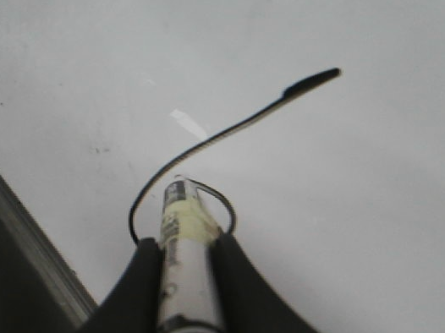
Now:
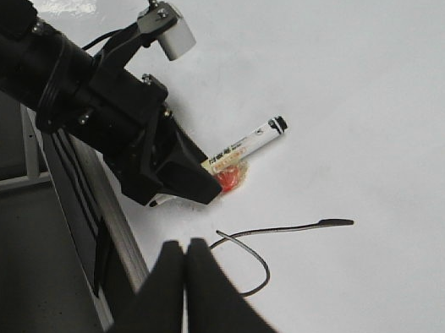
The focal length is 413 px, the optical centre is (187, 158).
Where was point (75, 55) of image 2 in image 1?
moved
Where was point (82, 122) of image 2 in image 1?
moved
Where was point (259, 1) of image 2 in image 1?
out of view
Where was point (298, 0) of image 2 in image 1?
out of view
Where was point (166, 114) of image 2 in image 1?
moved
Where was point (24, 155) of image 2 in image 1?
out of view
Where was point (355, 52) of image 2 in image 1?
out of view
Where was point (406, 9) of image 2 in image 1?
out of view
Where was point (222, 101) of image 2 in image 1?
out of view
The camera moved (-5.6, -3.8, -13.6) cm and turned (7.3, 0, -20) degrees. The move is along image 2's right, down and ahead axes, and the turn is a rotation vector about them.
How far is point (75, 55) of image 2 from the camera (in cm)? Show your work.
In image 1: it moved, so can't triangulate
Estimated depth ≈ 28.1 cm
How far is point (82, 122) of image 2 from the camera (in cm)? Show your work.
In image 1: it moved, so can't triangulate
Estimated depth ≈ 29.2 cm
